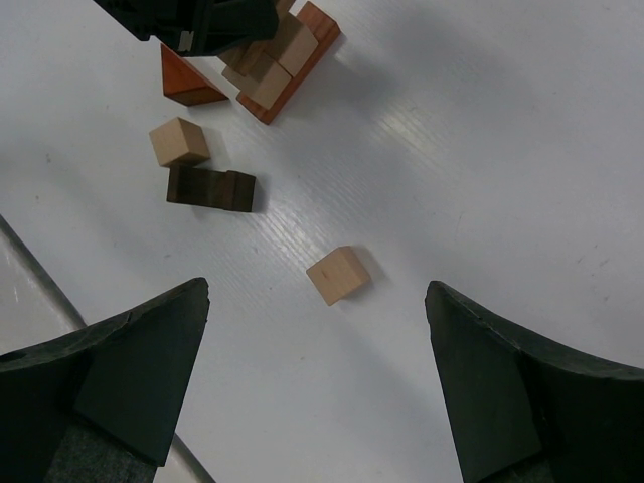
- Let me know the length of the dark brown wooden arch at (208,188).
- Probably 6.5 centimetres.
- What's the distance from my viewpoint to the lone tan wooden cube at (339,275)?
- The lone tan wooden cube at (339,275) sits about 26.8 centimetres away.
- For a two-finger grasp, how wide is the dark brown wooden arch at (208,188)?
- 2.9 centimetres
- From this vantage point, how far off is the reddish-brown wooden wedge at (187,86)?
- It's 29.8 centimetres away.
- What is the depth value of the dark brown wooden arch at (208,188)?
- 31.1 centimetres, roughly.
